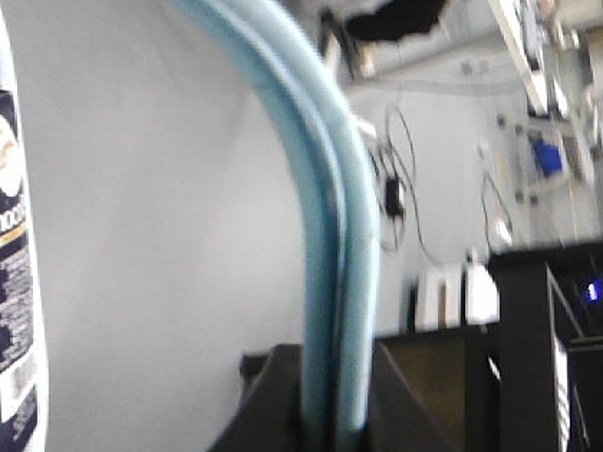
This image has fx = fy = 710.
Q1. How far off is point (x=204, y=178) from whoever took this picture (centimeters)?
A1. It's 172.5 centimeters away.

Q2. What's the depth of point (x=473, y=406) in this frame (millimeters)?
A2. 1358 millimeters or so.

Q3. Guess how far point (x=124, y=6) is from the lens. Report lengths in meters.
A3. About 1.632 meters.

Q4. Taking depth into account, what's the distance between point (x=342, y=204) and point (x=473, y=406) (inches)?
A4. About 53.3 inches.

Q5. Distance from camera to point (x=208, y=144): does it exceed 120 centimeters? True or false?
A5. True.

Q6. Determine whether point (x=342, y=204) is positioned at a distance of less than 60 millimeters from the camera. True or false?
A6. False.

